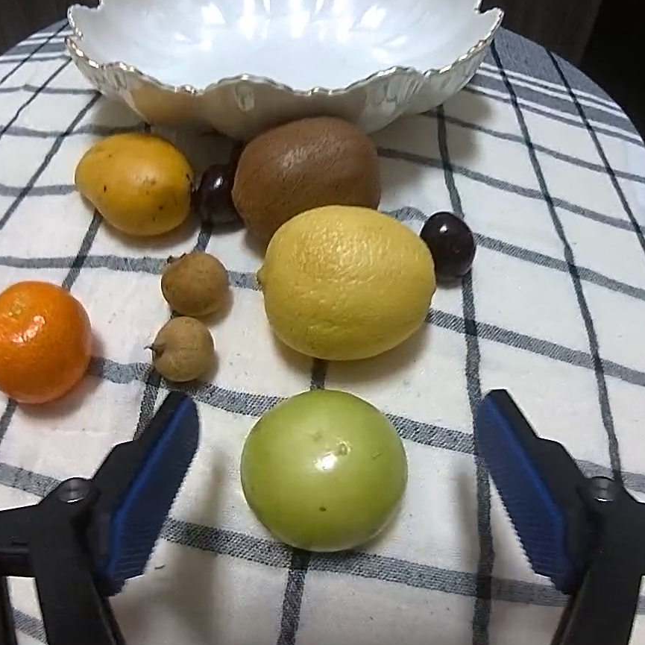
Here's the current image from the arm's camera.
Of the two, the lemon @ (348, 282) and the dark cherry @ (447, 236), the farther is the dark cherry.
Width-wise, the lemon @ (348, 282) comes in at 5.7 cm.
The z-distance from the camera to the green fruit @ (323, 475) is 10.4 cm.
